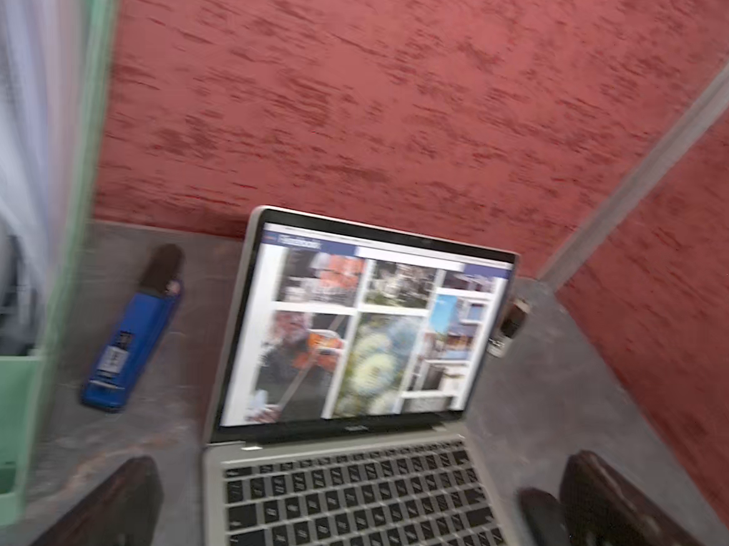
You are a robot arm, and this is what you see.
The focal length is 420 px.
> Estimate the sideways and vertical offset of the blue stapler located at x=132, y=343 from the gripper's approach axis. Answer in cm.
19.8 cm to the left / 15.5 cm down
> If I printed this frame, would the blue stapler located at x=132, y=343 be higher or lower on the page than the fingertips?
higher
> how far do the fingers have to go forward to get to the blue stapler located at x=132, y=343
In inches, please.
8.9 in
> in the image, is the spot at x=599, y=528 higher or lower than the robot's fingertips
lower
